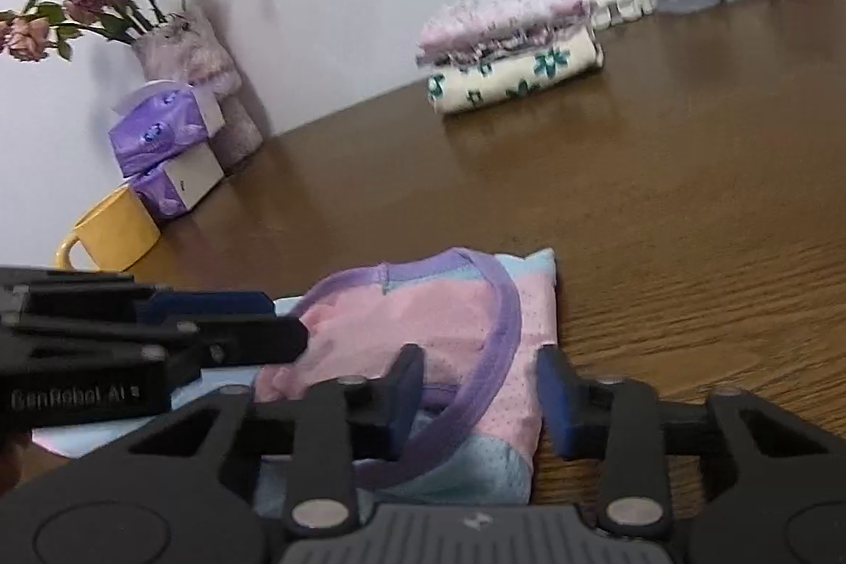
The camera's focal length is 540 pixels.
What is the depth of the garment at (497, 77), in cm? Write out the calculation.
Physical span ≈ 16.7 cm
Edges: (428, 98), (599, 47)
Span in the image = √((599 − 428)² + (98 − 47)²) = 178 px
Depth = focal length × physical span ÷ span in the image = 540 × 16.7 ÷ 178 = 50.7 cm
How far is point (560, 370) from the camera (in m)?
0.11
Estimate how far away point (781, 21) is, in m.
0.44
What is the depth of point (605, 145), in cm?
34.8
